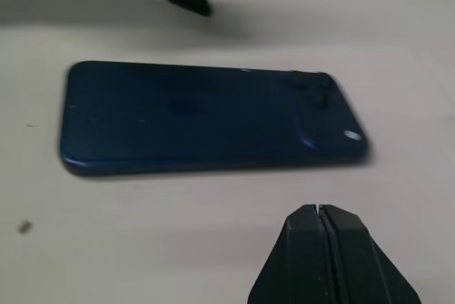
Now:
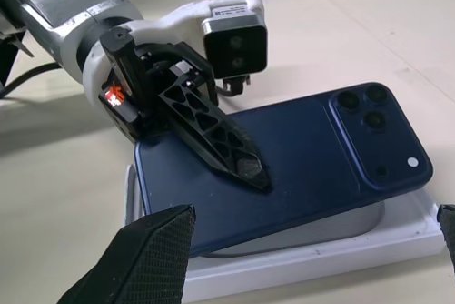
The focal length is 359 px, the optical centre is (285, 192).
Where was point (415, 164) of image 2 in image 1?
moved
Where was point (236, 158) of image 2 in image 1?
moved
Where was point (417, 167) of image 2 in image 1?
moved
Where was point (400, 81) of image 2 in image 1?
[449, 128]
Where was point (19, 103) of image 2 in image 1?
out of view
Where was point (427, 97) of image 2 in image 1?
out of view
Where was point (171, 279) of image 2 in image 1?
on the gripper
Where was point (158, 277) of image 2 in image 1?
on the gripper
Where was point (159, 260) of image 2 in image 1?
on the gripper
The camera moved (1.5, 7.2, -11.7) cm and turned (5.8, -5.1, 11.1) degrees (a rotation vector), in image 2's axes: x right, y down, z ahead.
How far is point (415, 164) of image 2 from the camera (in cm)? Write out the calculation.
In image 1: it moved, so can't triangulate
Depth by eye ≈ 21.7 cm
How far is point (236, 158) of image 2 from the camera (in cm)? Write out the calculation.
In image 1: it moved, so can't triangulate
Depth by eye ≈ 19.1 cm
